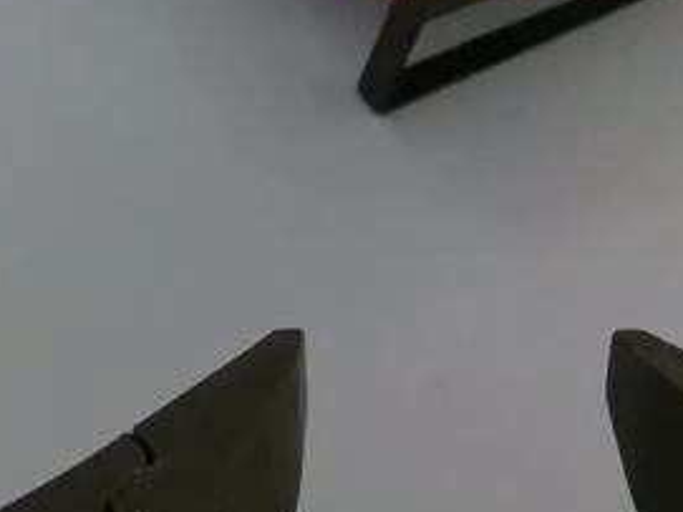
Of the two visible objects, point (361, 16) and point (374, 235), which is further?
point (361, 16)

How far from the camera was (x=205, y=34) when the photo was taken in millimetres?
218

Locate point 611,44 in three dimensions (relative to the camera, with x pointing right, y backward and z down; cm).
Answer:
(9.1, -26.7, -7.1)

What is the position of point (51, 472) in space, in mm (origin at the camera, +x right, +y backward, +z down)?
(-53, -155, 40)

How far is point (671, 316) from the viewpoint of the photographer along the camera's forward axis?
217 mm

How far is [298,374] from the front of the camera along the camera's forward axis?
0.09 m

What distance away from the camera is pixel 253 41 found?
8.72 inches

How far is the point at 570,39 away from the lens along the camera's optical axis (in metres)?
0.26

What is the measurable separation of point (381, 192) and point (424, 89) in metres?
0.04

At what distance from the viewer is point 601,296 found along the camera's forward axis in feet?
0.70

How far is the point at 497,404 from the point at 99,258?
0.10 m

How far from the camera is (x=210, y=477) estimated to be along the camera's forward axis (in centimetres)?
6.8

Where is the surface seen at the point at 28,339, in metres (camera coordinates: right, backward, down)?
(-0.062, -0.166, 0.016)

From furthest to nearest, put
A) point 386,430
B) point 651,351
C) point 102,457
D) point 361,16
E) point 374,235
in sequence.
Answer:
point 361,16 > point 374,235 > point 386,430 > point 651,351 > point 102,457

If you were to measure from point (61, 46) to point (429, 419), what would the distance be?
0.413ft

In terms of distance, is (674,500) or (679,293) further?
(679,293)

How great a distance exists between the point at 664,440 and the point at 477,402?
0.10 m

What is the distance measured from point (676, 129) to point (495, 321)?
0.347 feet

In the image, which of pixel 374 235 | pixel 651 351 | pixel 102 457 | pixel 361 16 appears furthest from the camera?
pixel 361 16

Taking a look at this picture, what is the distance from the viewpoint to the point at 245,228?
0.19 metres

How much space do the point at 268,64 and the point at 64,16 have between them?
53mm

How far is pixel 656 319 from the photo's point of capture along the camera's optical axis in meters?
0.21
